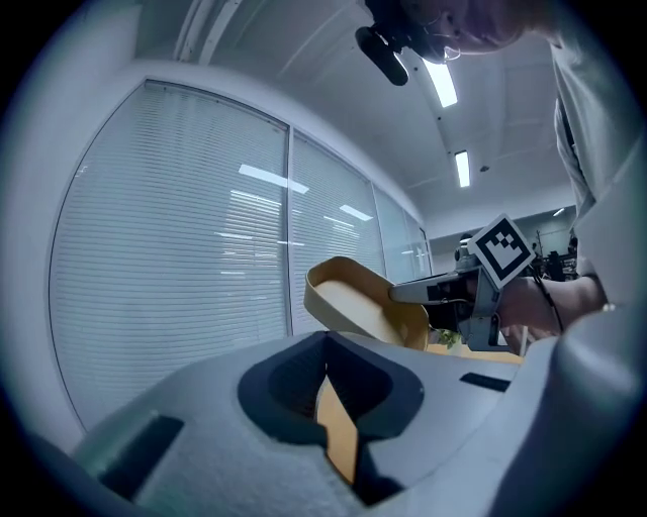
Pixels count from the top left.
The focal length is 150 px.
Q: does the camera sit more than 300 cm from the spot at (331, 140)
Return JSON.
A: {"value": false}
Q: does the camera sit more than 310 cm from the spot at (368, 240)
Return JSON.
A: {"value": false}
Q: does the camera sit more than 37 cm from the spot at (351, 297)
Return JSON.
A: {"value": false}
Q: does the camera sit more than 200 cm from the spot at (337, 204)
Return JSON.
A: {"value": false}
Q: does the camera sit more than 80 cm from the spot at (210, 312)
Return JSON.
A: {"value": false}
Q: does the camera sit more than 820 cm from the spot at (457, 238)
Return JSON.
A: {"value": false}
